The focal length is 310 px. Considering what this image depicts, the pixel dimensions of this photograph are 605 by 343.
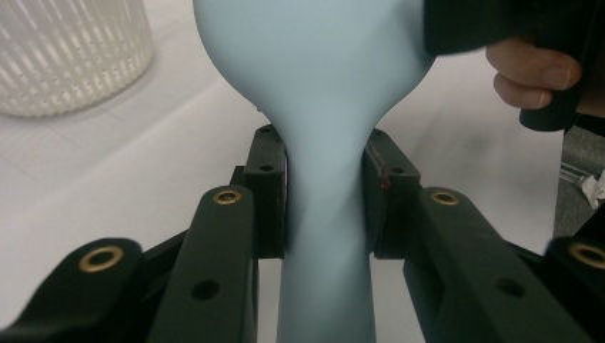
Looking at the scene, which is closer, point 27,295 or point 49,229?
point 27,295

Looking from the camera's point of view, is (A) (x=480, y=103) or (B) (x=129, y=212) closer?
(B) (x=129, y=212)

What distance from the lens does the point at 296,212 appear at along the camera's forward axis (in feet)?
0.305

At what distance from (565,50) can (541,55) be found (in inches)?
0.45

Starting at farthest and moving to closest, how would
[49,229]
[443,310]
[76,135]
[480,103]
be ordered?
[480,103] → [76,135] → [49,229] → [443,310]

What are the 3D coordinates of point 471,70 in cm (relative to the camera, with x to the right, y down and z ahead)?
(15.3, -9.0, 27.6)

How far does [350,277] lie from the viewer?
0.089 m

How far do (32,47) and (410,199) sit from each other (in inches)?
8.36

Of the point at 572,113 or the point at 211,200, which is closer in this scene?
the point at 211,200

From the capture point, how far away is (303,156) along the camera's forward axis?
0.094m

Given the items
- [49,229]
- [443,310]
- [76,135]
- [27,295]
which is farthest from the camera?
[76,135]

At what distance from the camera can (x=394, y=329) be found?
0.140m

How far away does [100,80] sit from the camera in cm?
20.8

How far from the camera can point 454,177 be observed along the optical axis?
7.79 inches

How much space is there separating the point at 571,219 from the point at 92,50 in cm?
131.2

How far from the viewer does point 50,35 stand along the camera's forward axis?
0.172m

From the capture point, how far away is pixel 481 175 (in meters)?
0.201

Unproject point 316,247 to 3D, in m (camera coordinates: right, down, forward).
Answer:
(0.004, 0.022, 0.089)

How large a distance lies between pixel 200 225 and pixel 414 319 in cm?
12.1

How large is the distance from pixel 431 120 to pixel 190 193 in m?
0.177

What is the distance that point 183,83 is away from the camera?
9.42 inches

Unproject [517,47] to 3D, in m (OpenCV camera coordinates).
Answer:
(0.109, -0.062, 0.154)

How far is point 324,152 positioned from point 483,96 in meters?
0.222
